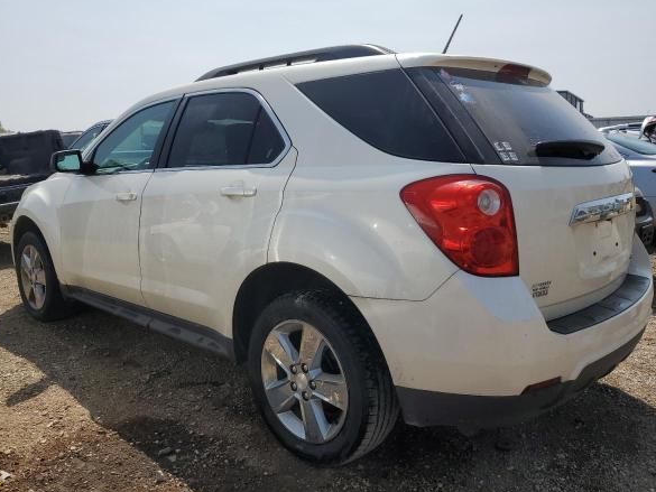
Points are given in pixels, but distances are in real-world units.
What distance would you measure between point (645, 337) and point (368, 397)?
8.54 ft

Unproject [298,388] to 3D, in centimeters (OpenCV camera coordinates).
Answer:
(-13, 63, 252)

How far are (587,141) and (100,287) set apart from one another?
9.84 feet

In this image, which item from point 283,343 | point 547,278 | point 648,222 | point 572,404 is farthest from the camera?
point 648,222

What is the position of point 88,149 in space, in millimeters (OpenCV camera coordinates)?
(-1665, -670, 3949)

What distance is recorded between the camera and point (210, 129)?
3043 mm

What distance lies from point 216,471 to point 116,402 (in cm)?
97

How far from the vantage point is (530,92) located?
8.61 feet

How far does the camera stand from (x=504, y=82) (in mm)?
2534

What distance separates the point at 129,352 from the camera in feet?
13.0

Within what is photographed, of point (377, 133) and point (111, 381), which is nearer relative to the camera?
point (377, 133)

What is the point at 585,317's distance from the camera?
2.23 metres

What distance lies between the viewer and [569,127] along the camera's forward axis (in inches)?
101

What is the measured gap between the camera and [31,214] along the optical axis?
14.2 feet

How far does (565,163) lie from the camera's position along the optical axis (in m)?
2.31

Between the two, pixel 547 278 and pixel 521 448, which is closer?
pixel 547 278

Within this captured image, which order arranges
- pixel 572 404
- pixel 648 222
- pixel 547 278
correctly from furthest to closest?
pixel 648 222
pixel 572 404
pixel 547 278

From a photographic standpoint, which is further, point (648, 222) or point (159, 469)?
point (648, 222)

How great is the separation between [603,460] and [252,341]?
168cm

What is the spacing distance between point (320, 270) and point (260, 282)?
1.66ft

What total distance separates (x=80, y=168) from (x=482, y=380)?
300 cm

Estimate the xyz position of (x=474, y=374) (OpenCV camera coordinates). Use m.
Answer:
(0.52, 0.45, 1.99)

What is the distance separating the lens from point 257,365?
266cm
